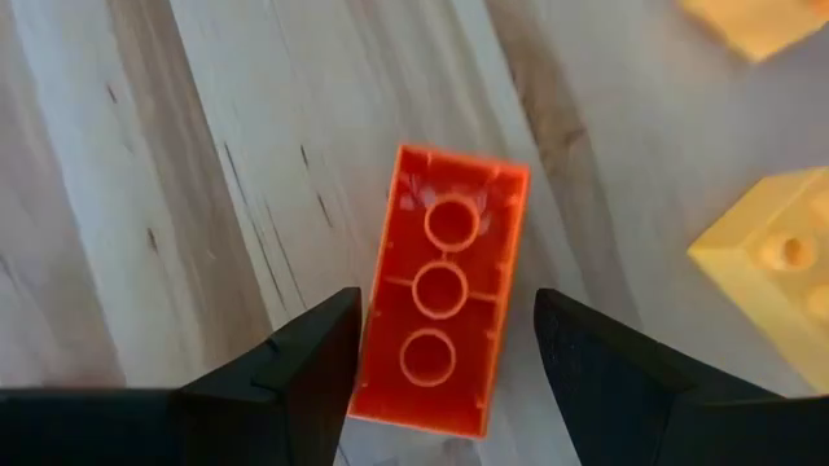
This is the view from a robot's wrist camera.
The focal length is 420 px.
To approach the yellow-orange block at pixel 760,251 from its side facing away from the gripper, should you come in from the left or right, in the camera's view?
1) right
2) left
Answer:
1)
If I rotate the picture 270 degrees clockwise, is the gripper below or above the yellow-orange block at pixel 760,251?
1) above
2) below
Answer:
2)
